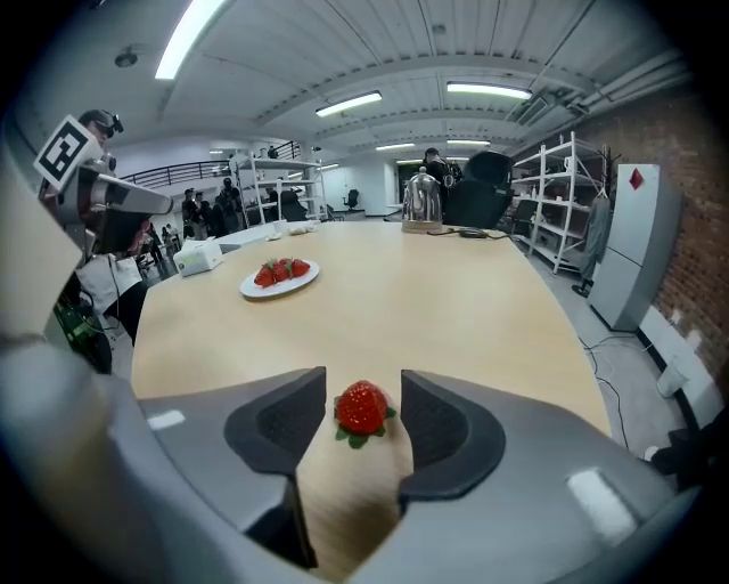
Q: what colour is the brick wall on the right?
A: Reddish brown
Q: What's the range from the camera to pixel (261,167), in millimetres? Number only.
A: 2628
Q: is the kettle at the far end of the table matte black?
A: No, it's shiny silver metal
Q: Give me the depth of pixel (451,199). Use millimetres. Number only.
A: 664
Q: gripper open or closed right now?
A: The gripper is open, with a gap between its two jaws.
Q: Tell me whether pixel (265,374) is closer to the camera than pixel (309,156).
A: Yep.
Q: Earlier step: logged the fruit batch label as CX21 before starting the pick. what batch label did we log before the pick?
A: CX21
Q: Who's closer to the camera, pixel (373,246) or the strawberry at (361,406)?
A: strawberry at (361,406)
